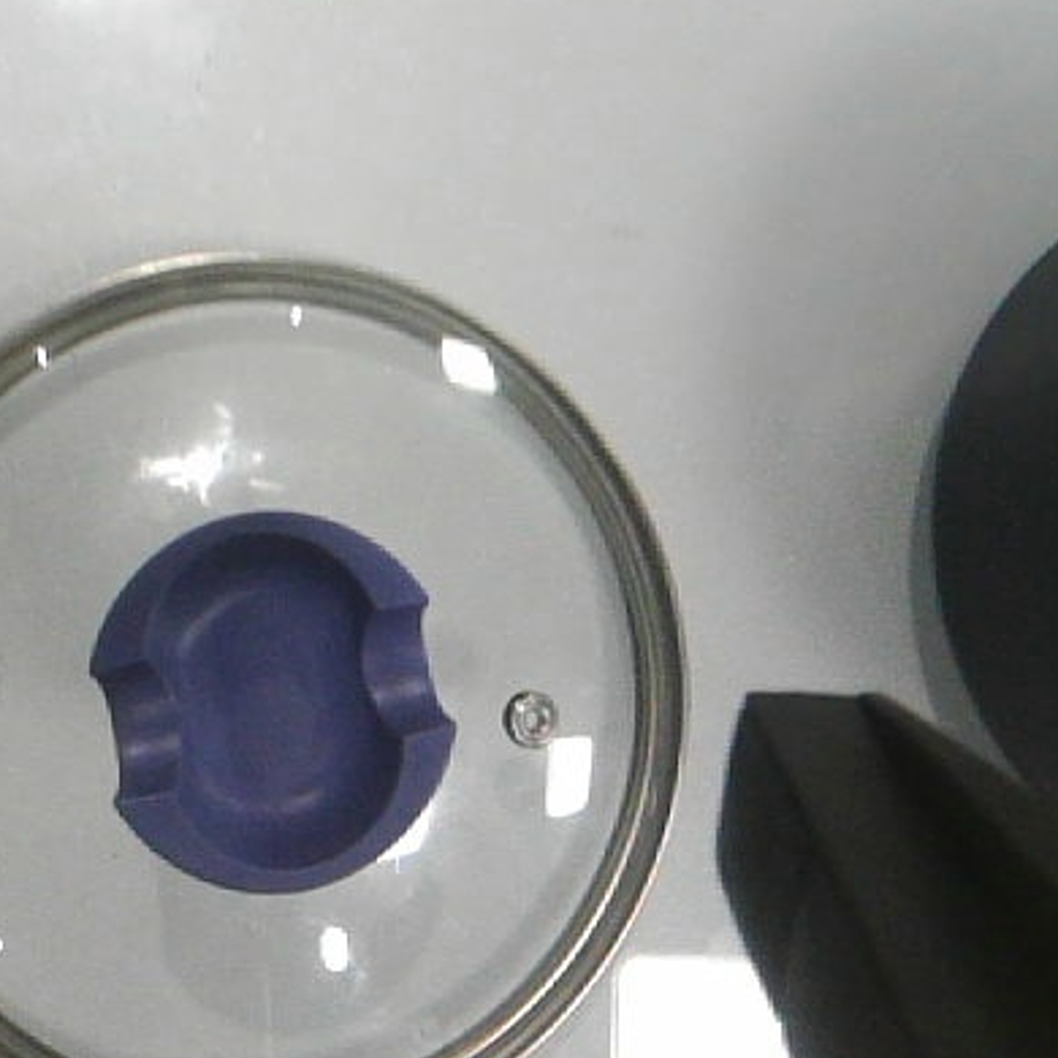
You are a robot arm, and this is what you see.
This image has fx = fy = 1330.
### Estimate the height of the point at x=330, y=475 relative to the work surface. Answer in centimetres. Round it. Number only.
0

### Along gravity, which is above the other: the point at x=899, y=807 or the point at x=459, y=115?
point at x=899, y=807

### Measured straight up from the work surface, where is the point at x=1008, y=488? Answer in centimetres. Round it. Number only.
3

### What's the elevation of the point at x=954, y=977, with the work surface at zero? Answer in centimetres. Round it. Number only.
19

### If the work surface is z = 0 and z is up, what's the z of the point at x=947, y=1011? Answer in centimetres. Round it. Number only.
19

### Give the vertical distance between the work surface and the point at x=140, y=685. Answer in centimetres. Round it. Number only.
6

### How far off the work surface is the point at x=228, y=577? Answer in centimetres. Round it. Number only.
6

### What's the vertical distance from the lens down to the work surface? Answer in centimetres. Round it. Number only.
27

